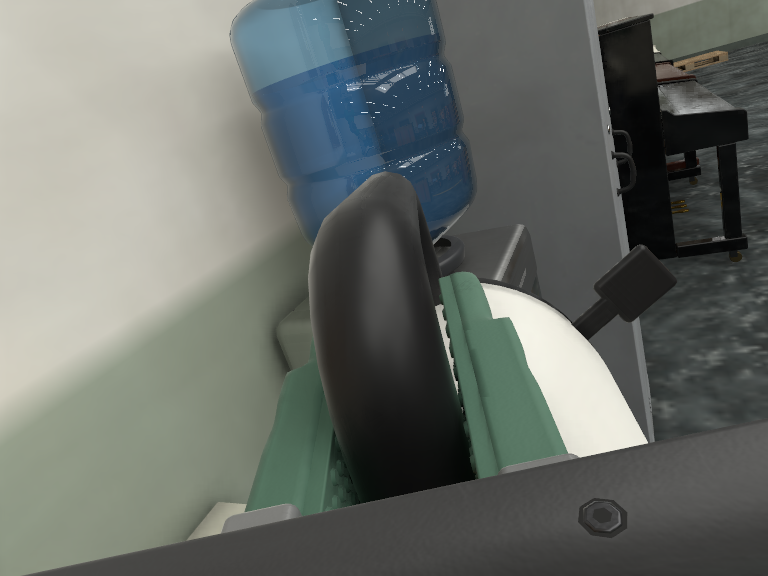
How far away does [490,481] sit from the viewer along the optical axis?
63 millimetres

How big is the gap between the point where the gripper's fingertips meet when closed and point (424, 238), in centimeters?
7.5

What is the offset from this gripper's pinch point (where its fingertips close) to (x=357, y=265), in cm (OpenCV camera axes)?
(-1.0, -1.3, -5.7)

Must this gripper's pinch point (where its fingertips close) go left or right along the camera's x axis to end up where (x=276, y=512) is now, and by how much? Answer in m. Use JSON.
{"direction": "left", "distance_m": 0.022}

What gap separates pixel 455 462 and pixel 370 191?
64 millimetres

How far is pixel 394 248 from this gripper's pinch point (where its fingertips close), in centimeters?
5.7

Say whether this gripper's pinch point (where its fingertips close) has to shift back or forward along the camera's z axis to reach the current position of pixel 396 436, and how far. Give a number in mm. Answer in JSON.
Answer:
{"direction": "back", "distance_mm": 64}

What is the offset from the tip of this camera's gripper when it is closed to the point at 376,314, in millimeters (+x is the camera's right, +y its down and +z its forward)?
(-7, -4, -62)

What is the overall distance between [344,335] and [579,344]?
0.16 m

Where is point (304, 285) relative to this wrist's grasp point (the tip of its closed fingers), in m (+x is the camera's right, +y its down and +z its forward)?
(-0.134, -0.013, 0.703)

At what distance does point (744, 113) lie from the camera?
2310 millimetres

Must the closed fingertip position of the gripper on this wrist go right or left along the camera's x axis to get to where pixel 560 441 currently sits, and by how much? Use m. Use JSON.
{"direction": "right", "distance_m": 0.022}

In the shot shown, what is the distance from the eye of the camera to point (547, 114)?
3.343 ft

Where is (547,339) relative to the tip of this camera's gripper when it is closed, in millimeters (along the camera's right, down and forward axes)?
(58, 11, 56)

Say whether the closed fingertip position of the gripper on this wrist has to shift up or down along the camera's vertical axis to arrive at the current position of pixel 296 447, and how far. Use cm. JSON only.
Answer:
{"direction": "down", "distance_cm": 2.1}

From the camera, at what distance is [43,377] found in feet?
1.56

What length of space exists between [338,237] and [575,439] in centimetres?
9.0

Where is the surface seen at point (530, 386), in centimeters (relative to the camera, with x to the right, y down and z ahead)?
(2.6, 1.8, 9.5)

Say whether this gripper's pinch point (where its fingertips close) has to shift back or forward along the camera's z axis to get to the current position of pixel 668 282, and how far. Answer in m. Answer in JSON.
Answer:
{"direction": "forward", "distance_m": 0.091}

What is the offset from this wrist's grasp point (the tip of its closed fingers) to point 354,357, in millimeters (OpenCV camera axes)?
(-11, 3, -64)
